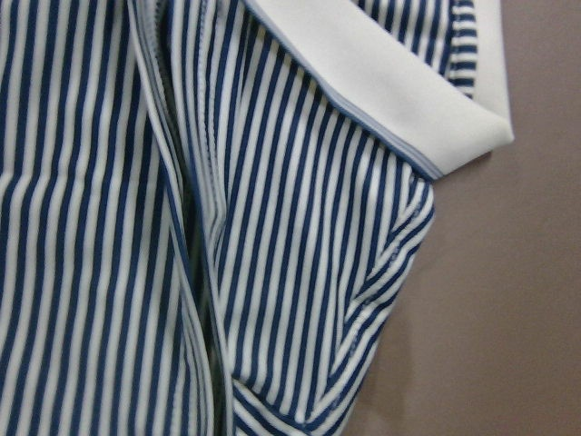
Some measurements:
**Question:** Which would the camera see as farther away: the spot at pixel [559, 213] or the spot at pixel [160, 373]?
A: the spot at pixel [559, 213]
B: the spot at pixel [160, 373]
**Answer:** A

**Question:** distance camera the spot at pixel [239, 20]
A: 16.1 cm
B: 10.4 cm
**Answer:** A

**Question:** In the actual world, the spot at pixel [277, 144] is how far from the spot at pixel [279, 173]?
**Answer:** 1.1 cm

